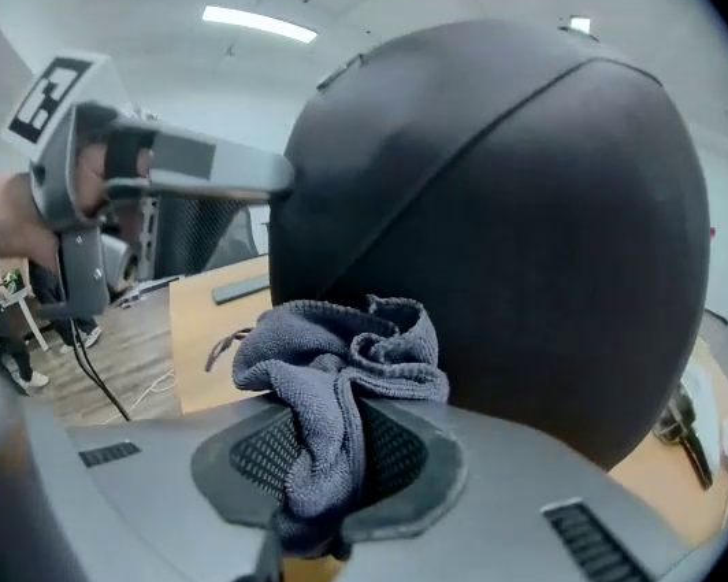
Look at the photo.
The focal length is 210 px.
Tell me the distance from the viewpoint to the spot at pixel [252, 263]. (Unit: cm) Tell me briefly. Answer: Around 57.3 centimetres.
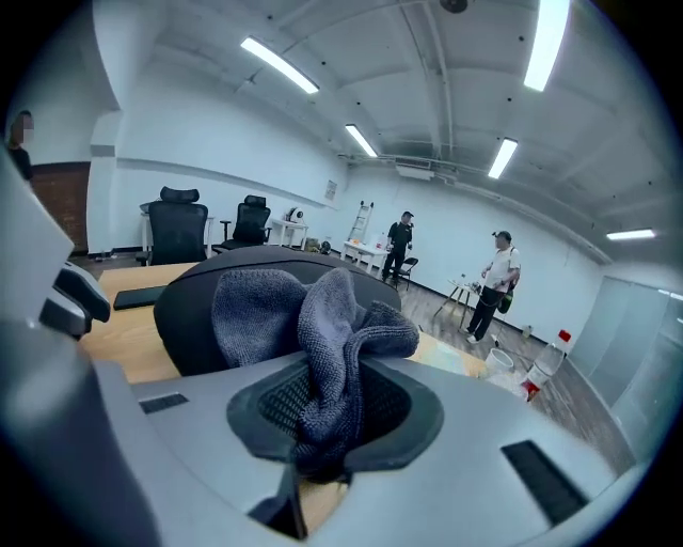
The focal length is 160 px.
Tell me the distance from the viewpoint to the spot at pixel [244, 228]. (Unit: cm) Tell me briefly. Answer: Around 233.3 centimetres.
